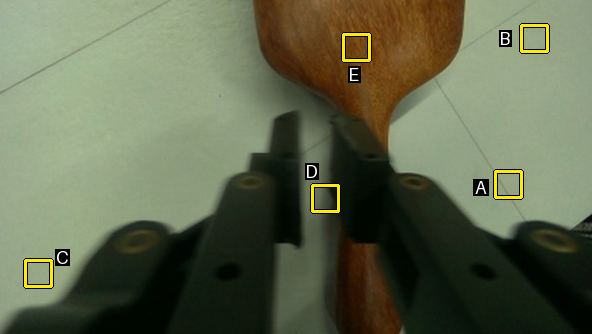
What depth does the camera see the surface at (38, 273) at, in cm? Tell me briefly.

Looks like 13.0 cm.

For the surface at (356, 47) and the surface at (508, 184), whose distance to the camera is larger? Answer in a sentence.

The surface at (508, 184) sits farther back.

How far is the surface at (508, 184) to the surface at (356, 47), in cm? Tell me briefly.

Close to 11.2 cm.

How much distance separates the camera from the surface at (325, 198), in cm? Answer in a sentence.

The camera is 14.4 cm from the surface at (325, 198).

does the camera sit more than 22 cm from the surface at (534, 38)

no

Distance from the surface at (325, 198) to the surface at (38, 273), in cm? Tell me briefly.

Straight line: 12.9 cm.

